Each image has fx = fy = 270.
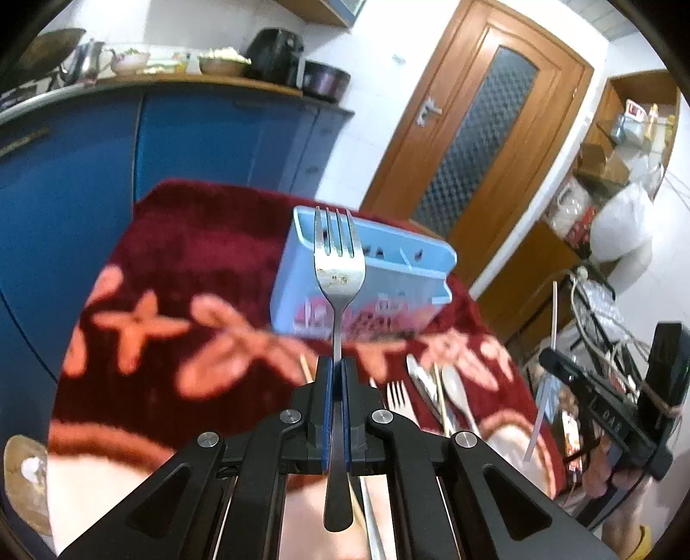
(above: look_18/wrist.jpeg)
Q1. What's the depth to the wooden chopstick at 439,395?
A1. About 9.9 inches.

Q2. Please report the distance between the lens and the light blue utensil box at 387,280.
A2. About 8.9 inches.

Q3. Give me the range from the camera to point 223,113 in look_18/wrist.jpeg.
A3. About 21.0 inches.

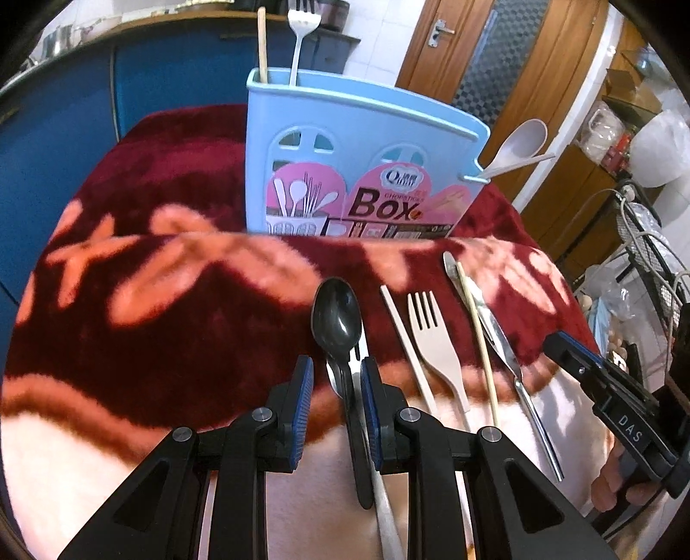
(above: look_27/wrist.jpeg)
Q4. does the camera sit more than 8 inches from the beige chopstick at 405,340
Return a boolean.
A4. False

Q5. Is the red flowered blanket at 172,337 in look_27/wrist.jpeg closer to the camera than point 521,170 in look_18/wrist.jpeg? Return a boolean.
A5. True

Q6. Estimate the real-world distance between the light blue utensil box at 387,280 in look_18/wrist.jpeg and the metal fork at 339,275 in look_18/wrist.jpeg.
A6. About 4.4 inches.

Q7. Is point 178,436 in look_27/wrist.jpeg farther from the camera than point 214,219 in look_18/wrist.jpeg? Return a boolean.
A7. False

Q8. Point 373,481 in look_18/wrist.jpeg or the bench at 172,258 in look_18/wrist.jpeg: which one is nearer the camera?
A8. Point 373,481 in look_18/wrist.jpeg.

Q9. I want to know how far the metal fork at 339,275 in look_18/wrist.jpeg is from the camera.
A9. About 4.9 inches.

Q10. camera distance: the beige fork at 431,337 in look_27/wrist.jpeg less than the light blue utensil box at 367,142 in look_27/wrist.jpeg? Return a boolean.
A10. False

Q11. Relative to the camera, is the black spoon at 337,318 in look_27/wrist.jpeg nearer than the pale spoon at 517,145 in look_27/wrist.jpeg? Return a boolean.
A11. True

